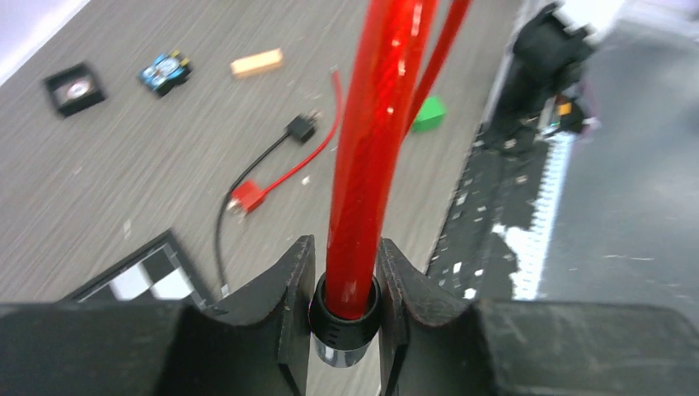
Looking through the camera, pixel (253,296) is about 8.2 cm away.
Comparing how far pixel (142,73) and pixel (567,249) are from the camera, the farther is pixel (142,73).
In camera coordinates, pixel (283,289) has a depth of 8.7 cm.
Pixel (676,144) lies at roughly 51.3 cm from the camera.
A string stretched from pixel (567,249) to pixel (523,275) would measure 7.1 cm.
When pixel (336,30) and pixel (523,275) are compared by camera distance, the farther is pixel (336,30).
